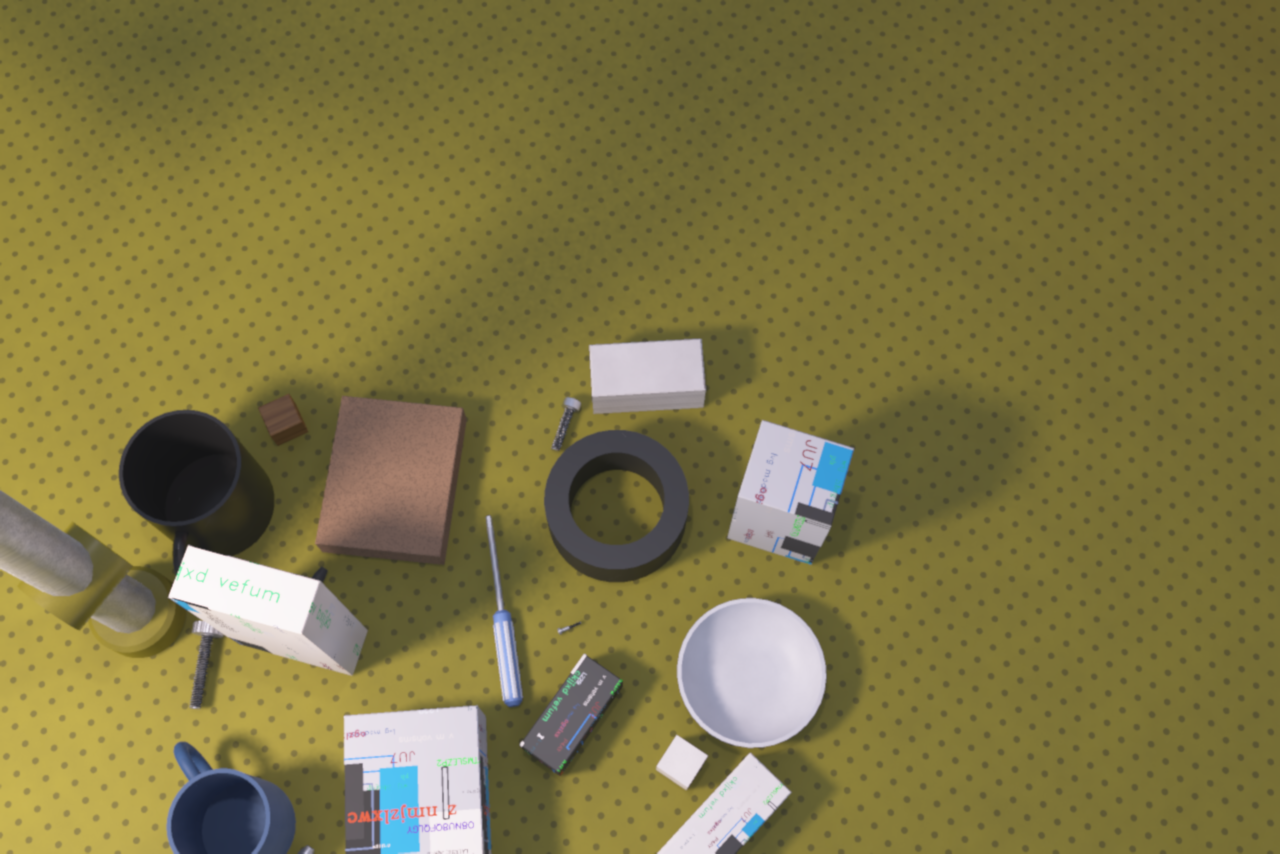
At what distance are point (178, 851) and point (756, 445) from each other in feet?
1.650

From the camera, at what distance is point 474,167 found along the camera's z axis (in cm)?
126.1

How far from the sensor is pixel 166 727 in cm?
110.2

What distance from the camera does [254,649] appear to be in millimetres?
1122

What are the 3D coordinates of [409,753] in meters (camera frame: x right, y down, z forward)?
(-0.168, 0.238, 1.034)

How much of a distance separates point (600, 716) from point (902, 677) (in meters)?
0.240

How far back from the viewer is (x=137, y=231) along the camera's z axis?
48.78 inches

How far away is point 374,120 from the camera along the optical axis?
1276mm

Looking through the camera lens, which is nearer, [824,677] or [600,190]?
[824,677]

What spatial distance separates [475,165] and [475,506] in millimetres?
315

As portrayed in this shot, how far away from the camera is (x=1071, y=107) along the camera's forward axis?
1.284 m

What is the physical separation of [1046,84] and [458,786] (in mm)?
807

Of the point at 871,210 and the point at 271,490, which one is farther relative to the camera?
the point at 871,210

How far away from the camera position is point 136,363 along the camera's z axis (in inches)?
47.22

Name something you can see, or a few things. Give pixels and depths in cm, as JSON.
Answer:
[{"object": "block", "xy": [681, 762], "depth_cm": 106.9}, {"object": "bolt", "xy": [202, 660], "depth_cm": 110.4}]

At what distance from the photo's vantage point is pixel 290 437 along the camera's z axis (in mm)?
1172

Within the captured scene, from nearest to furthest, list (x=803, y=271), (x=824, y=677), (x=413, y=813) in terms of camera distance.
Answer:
(x=413, y=813) < (x=824, y=677) < (x=803, y=271)

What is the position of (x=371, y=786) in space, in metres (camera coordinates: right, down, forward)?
(-0.195, 0.261, 1.026)
